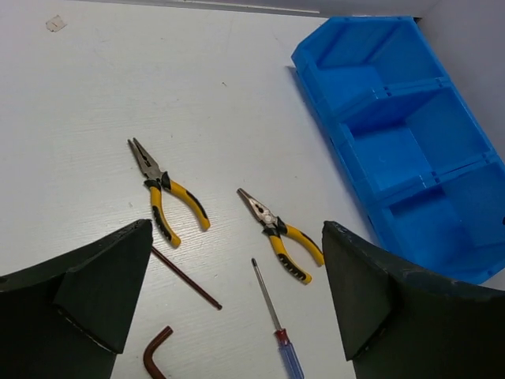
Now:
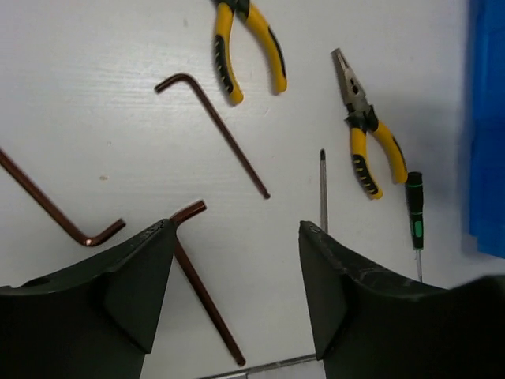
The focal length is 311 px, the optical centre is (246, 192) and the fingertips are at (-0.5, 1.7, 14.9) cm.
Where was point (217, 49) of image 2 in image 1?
[154, 215]
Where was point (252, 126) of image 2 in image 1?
[194, 258]
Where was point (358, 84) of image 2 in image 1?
[262, 206]
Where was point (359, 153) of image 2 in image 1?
[280, 252]
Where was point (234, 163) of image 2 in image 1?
[187, 289]
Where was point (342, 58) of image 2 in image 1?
[245, 193]
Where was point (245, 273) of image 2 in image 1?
out of view
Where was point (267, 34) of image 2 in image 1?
[186, 195]
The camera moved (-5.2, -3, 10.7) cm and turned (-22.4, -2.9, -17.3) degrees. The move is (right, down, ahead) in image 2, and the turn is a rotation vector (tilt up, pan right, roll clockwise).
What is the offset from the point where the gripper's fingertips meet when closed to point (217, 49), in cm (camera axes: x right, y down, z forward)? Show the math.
Same point in image 1: (154, 215)
Lens distortion: small
Without the rotation = (154, 215) rotated by (22.4, 2.9, 17.3) degrees = (182, 64)
Shift in x = 182 − 217 = -35 px
Pixels from centre = 182 − 246 = -64 px
Depth = (focal length × move right − pixels from centre × move ahead) / shift = (311 × (-5.2) − (-64) × 10.7) / (-35) = (-1617.2 − (-684.8)) / (-35) = -932.4 / (-35) = 26.6 cm
Right of the camera = (x − centre x) × depth / focal length = (217 − 246) × 26.6 / 311 = -2.5 cm
Down from the camera = (y − centre y) × depth / focal length = (49 − 192) × 26.6 / 311 = -12.2 cm
From the fingertips = (right, down, depth) − fingertips = (-2.5, -12.2, 26.6) − (-0.5, 1.7, 14.9) = (-2.0, -13.9, 11.7) cm
Between the fingers? no
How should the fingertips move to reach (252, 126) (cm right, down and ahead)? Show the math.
Same point in image 1: (194, 258)
Lens distortion: small
Without the rotation = (194, 258) rotated by (22.4, 2.9, 17.3) degrees = (211, 120)
Shift in x = 211 − 252 = -41 px
Pixels from centre = 211 − 246 = -35 px
Depth = (focal length × move right − pixels from centre × move ahead) / shift = (311 × (-5.2) − (-35) × 10.7) / (-41) = (-1617.2 − (-374.5)) / (-41) = -1242.7 / (-41) = 30.3 cm
Right of the camera = (x − centre x) × depth / focal length = (252 − 246) × 30.3 / 311 = 0.6 cm
Down from the camera = (y − centre y) × depth / focal length = (126 − 192) × 30.3 / 311 = -6.4 cm
From the fingertips = (right, down, depth) − fingertips = (0.6, -6.4, 30.3) − (-0.5, 1.7, 14.9) = (1.1, -8.1, 15.4) cm
Between the fingers? no
